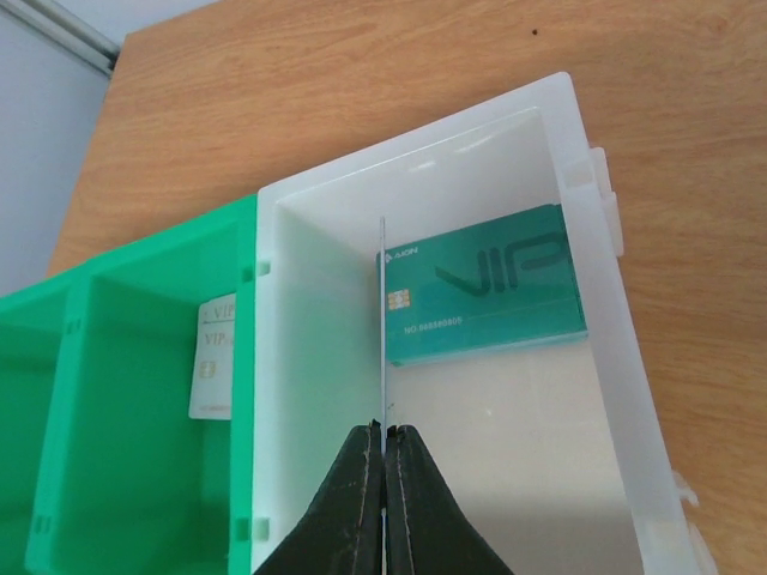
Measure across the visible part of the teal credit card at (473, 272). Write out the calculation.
Physical span ≈ 5.5 cm
Opposite edges: (465, 227), (487, 348)
Span in pixels = √((487 - 465)² + (348 - 227)²) = 123 px
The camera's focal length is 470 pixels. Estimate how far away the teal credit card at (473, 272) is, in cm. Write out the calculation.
Depth = focal length · physical span / span in pixels = 470 · 5.5 / 123 = 21.0 cm
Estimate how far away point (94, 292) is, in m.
0.23
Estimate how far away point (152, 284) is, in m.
0.25
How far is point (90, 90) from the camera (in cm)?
51.0
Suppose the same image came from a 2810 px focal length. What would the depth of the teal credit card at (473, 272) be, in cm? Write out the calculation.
Depth = focal length · physical span / span in pixels = 2810 · 5.5 / 123 = 125.7 cm
